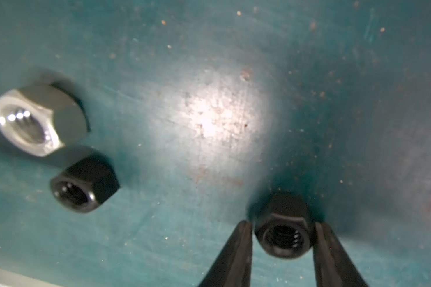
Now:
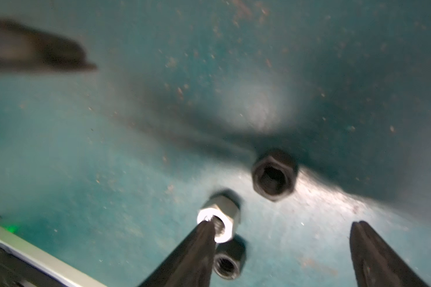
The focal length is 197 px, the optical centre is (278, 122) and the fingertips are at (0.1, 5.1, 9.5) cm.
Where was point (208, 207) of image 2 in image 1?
[5, 95]
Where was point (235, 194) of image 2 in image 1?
[78, 88]
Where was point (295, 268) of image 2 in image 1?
[185, 186]
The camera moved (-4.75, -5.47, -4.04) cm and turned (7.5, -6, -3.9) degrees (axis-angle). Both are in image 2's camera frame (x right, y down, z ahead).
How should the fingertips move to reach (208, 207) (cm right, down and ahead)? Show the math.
In image 1: (5, 95)
Lens distortion: small
With the camera's turn undone = (5, 95) rotated by (-7.5, 6, 3.9) degrees = (62, 107)
Disparity in x = 62 - 208 = -146 px
Pixels from centre = 62 - 278 = -216 px
Depth = (focal length · move right - pixels from centre · move ahead) / disparity = (197 · (-4.75) - (-216) · (-4.04)) / (-146) = (-935.75 - 872.64) / (-146) = -1808.39 / (-146) = 12.4 cm
Right of the camera ≈ -4.4 cm
Down from the camera ≈ 5.0 cm
Offset = (right, down, depth) - fingertips = (-4.4, 5.0, 12.4) - (0.1, 5.1, 9.5) = (-4.5, -0.1, 2.9) cm
Would closing now pinch that exact spot? no
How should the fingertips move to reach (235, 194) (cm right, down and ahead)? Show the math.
In image 1: (78, 88)
Lens distortion: small
With the camera's turn undone = (78, 88) rotated by (-7.5, 6, 3.9) degrees = (120, 105)
Disparity in x = 120 - 235 = -115 px
Pixels from centre = 120 - 278 = -158 px
Depth = (focal length · move right - pixels from centre · move ahead) / disparity = (197 · (-4.75) - (-158) · (-4.04)) / (-115) = (-935.75 - 638.32) / (-115) = -1574.07 / (-115) = 13.7 cm
Right of the camera ≈ -3.0 cm
Down from the camera ≈ 4.7 cm
Offset = (right, down, depth) - fingertips = (-3.0, 4.7, 13.7) - (0.1, 5.1, 9.5) = (-3.1, -0.4, 4.2) cm
Would closing now pinch that exact spot? no
